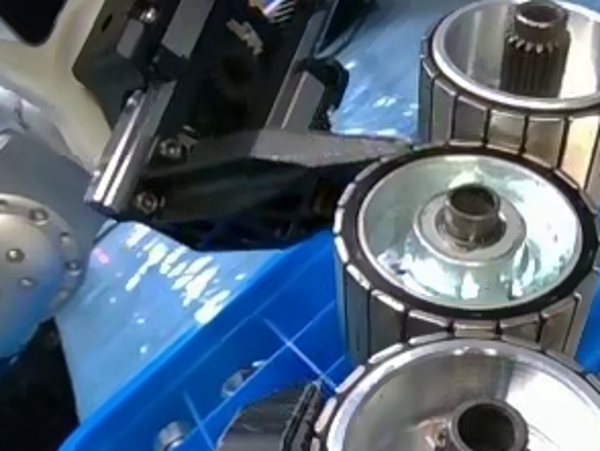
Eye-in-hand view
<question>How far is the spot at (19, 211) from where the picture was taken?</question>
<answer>10.1 inches</answer>
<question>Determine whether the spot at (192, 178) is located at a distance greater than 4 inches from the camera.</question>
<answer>yes</answer>
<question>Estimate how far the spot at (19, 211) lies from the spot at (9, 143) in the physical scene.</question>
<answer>0.8 inches</answer>
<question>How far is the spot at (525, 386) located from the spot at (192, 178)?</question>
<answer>4.4 inches</answer>
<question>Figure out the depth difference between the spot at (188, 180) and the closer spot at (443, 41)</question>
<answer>2.3 inches</answer>
